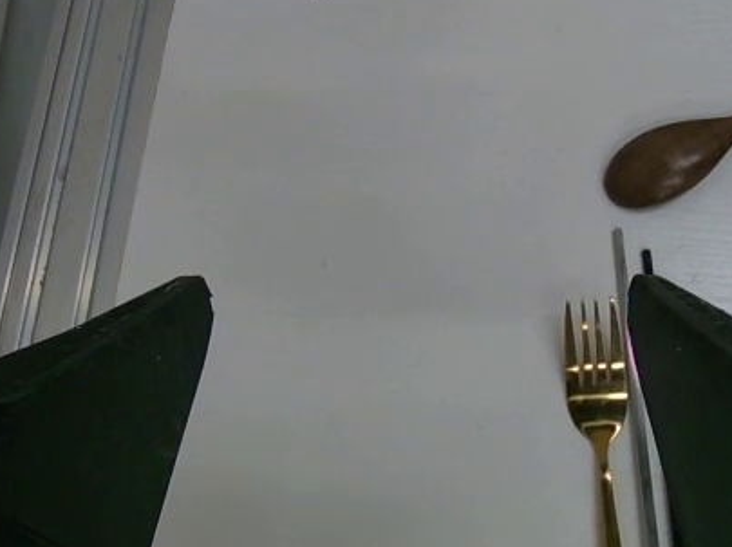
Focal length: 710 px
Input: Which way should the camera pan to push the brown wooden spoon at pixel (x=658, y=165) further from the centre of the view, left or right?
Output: left
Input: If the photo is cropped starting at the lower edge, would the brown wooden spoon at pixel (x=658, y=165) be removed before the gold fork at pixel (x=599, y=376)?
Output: no
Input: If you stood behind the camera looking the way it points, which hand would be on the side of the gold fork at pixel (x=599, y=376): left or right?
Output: right
